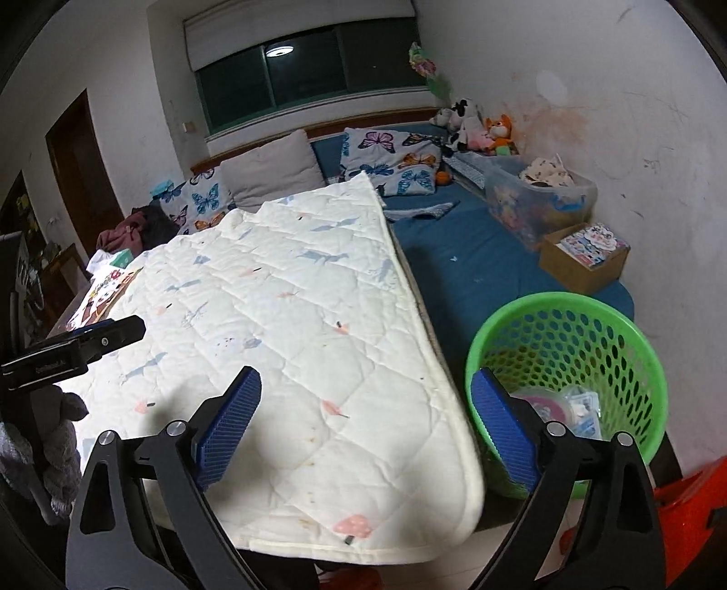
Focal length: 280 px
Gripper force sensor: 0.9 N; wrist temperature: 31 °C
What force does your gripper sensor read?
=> 0.9 N
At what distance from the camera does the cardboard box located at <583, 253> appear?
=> 65.7 centimetres
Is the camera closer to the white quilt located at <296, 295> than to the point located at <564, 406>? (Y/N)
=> N
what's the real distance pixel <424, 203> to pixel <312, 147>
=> 80.3 centimetres
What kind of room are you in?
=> I am in what looks like a bedroom.
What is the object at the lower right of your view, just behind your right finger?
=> It is a green plastic basket with holes in its sides.
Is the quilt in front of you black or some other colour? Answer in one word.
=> White
